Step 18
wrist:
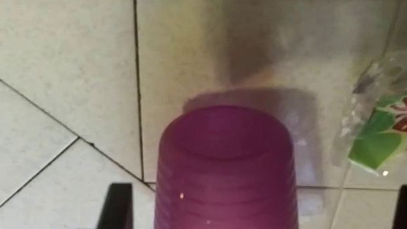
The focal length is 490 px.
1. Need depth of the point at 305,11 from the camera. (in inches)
8 in
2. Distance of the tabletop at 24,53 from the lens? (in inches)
9 in
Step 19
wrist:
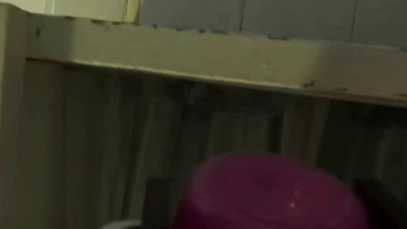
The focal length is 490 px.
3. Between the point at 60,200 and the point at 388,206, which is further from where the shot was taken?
The point at 60,200
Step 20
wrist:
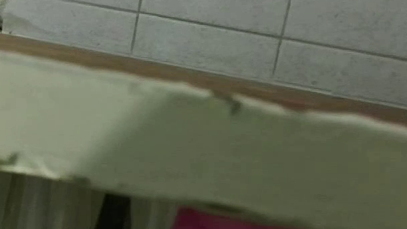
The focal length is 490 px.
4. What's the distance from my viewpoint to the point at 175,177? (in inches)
3 in
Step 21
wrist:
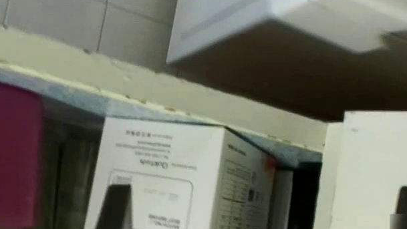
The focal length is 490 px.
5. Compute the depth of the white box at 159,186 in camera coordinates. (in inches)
13 in
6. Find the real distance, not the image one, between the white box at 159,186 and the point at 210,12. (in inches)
8 in
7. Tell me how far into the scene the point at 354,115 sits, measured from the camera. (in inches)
13 in
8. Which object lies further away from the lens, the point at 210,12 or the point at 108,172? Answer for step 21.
The point at 210,12
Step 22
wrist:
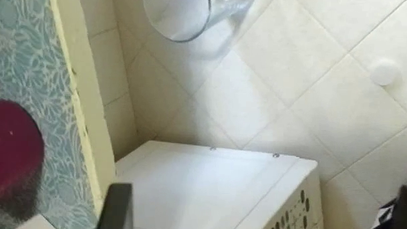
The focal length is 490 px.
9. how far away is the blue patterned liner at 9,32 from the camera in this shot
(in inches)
13 in
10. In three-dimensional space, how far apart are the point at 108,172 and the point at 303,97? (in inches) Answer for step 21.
12 in
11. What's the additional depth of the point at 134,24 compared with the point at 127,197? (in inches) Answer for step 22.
23 in
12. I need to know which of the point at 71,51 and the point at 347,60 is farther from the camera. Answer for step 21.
The point at 347,60
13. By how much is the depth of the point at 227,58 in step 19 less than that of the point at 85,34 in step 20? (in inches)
7 in
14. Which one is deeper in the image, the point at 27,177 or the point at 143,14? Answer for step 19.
The point at 143,14
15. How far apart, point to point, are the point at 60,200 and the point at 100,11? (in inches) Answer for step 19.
11 in
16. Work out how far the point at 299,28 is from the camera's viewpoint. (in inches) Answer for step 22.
24 in
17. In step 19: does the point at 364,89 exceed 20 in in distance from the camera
No
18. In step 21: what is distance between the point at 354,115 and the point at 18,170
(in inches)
8 in
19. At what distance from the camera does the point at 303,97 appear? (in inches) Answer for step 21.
22 in
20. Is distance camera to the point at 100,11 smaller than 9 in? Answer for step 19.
No
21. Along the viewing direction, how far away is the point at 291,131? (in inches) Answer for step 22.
26 in
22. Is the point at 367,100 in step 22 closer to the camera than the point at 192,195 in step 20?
No
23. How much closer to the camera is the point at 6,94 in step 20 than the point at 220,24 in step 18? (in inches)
5 in
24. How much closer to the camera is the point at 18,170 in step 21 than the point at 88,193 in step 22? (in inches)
2 in
